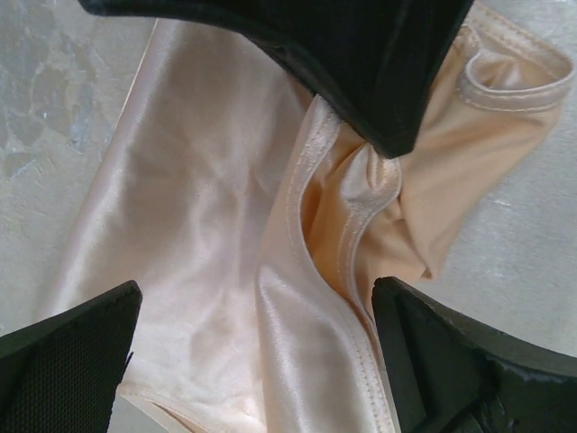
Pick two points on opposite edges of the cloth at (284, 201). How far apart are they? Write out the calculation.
True size ~ 14.9 cm
Opposite edges: (116, 132), (440, 265)
Apparent size = sqrt((440 - 116)**2 + (265 - 132)**2) = 350 px
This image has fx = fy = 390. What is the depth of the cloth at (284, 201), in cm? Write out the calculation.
Depth = focal length * true size / apparent size = 390 * 14.9 / 350 = 16.6 cm
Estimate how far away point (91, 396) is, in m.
0.11
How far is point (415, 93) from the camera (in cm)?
12.3
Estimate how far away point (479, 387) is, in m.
0.08
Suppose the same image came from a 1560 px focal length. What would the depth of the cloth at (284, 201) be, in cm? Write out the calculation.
Depth = focal length * true size / apparent size = 1560 * 14.9 / 350 = 66.4 cm
